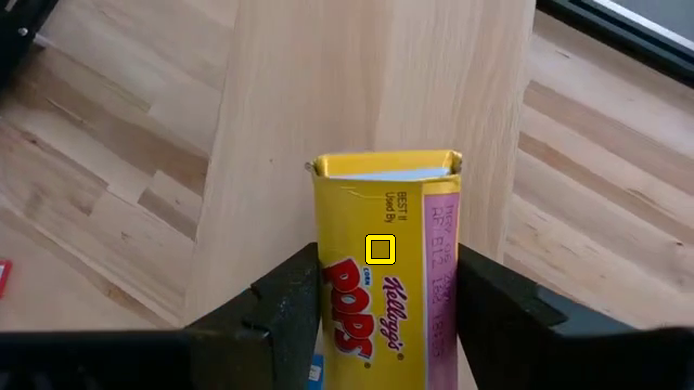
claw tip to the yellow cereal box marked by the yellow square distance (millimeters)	27
